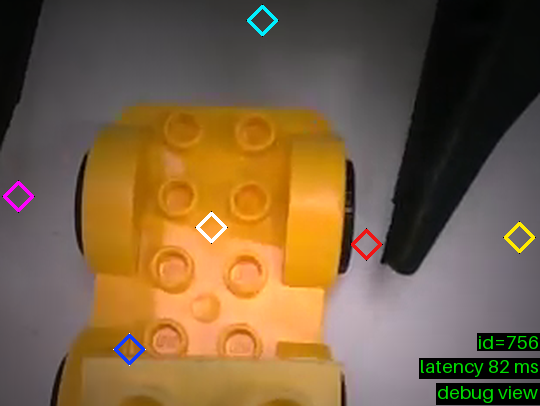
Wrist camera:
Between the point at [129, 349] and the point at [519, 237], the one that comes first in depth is the point at [129, 349].
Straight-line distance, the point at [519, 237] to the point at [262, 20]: 88mm.
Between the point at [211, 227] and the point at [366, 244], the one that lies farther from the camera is the point at [366, 244].
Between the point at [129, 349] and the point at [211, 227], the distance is 32mm.
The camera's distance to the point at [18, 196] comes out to 176mm.
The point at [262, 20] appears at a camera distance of 193mm.
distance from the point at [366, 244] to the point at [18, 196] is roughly 91mm
